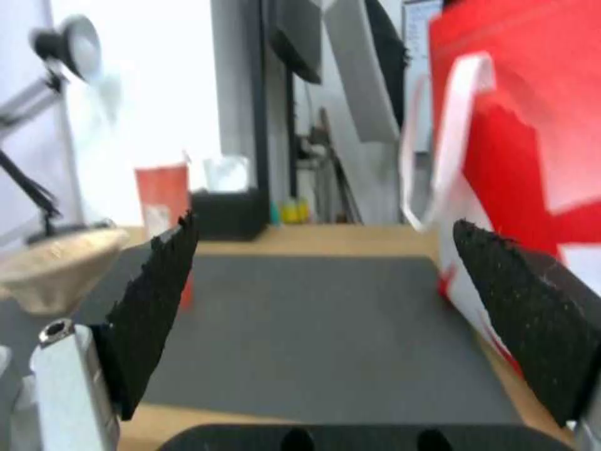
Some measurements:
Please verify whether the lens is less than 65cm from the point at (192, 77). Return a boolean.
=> false
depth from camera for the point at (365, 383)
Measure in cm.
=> 32.4cm
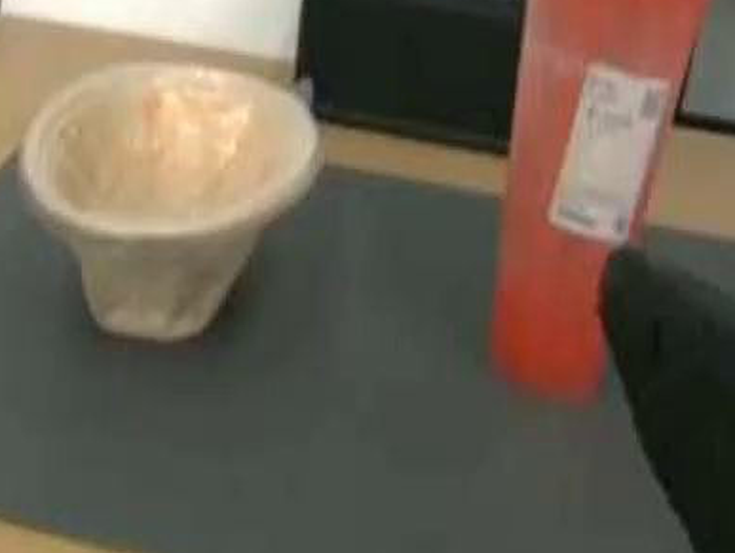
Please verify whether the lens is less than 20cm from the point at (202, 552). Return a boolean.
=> false
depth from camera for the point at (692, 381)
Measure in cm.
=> 11.8cm
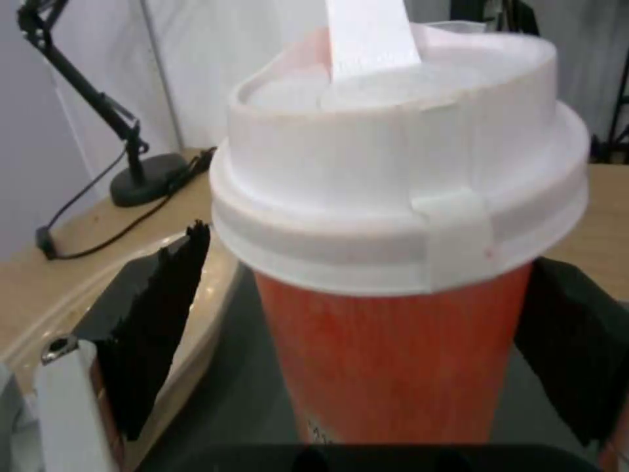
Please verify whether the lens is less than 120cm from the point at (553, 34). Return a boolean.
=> false
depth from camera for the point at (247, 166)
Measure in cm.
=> 6.7cm
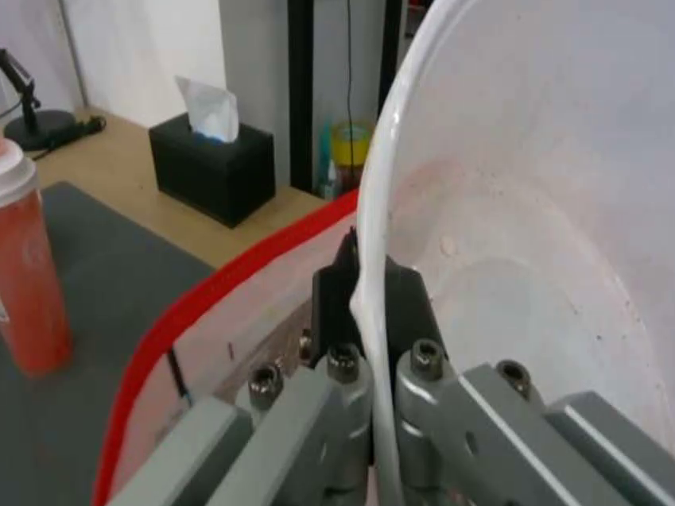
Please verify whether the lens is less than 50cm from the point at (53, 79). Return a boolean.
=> false
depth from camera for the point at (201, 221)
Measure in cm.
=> 67.5cm
